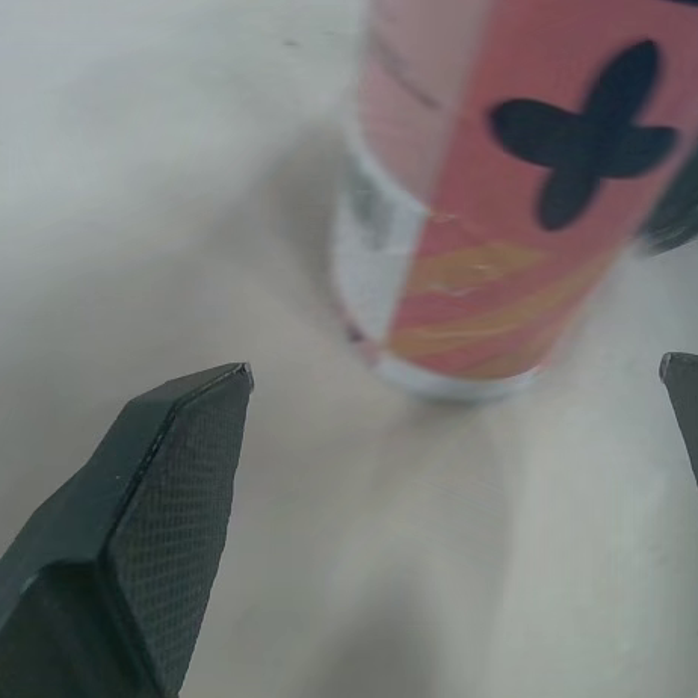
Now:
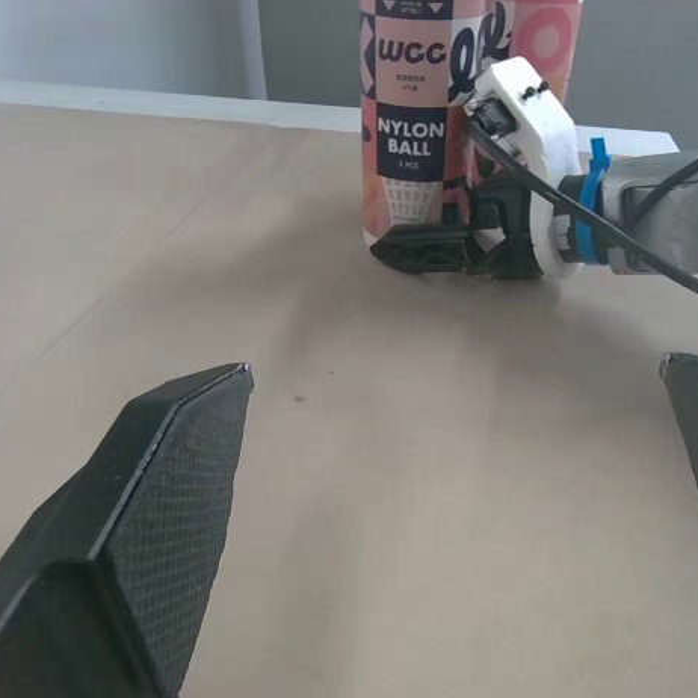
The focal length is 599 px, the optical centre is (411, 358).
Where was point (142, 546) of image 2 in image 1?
on the gripper
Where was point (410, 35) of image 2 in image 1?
out of view
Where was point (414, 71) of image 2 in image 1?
out of view
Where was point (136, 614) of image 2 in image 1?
on the gripper
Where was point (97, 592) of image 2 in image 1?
on the gripper
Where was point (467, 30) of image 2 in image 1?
out of view
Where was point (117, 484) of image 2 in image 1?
on the gripper
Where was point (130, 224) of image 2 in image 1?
out of view
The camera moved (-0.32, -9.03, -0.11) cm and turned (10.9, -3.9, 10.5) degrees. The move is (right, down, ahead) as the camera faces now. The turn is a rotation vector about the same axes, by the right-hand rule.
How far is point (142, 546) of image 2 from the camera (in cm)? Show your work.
Match in image 1: it moves with the camera, so can't triangulate
Depth by eye ≈ 6.2 cm
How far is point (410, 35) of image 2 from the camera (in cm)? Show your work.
Match in image 1: out of view, so can't triangulate
Depth by eye ≈ 29.4 cm
